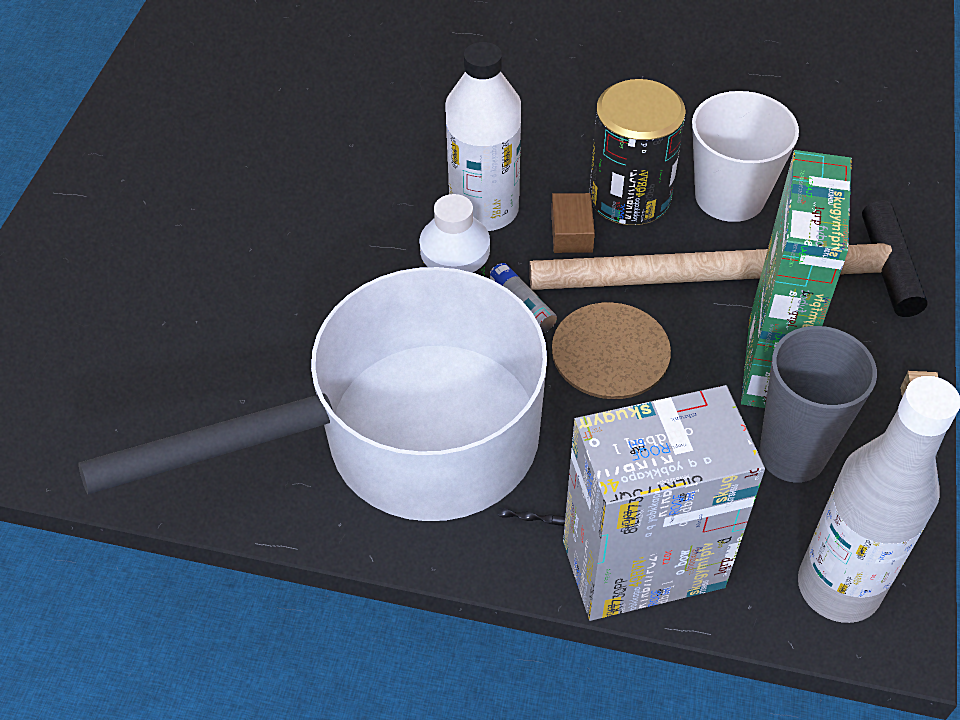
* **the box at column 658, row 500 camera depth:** 73.7 cm.
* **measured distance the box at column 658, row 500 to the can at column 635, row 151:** 37.4 cm.
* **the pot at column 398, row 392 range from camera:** 96.9 cm.
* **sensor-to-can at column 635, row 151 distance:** 100.6 cm.
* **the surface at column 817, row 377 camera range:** 89.9 cm.
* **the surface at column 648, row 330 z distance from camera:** 100.4 cm.
